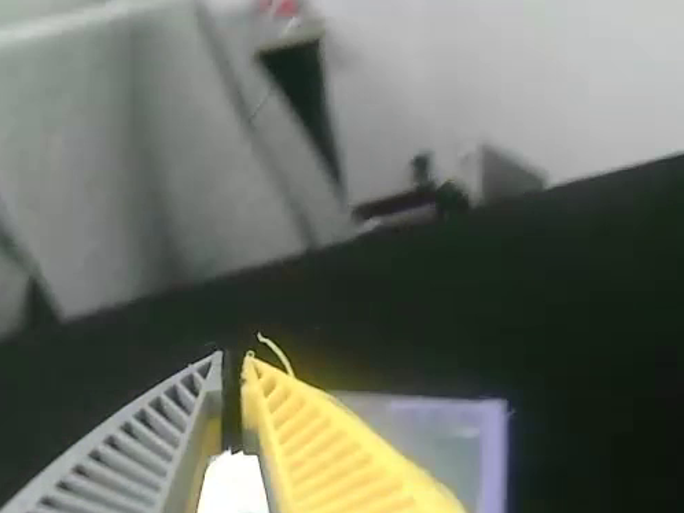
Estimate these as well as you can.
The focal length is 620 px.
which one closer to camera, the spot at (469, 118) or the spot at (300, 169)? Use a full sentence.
In the depth comparison of the spot at (469, 118) and the spot at (300, 169), the closer one is the spot at (300, 169).
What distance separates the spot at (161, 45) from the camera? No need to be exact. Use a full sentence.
The range from the camera to the spot at (161, 45) is 23 inches.
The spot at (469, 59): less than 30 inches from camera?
no
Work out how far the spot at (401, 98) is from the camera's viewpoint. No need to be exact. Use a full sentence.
In camera coordinates, the spot at (401, 98) has a depth of 67 inches.
